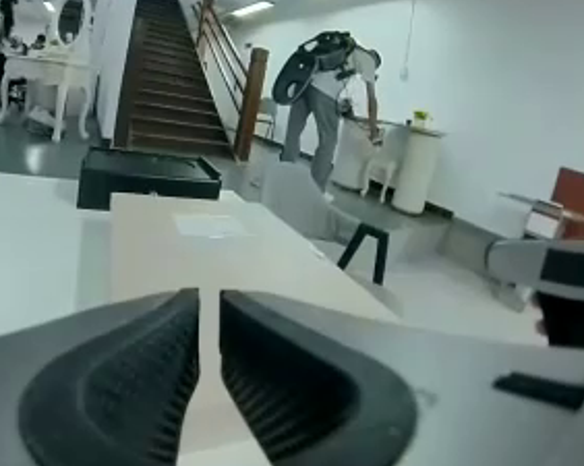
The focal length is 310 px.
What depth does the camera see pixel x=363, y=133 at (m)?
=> About 3.16m.
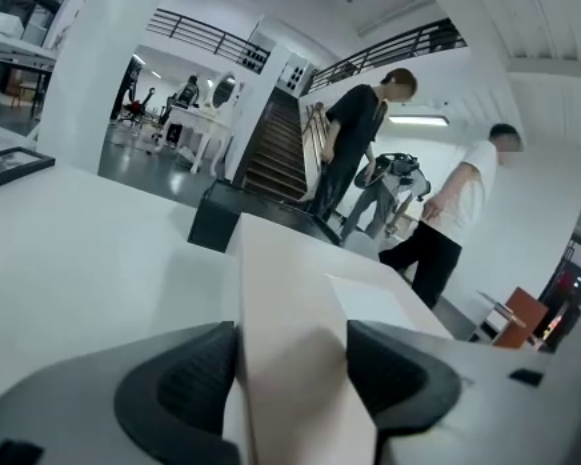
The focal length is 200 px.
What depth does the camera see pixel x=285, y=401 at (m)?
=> About 0.07m.
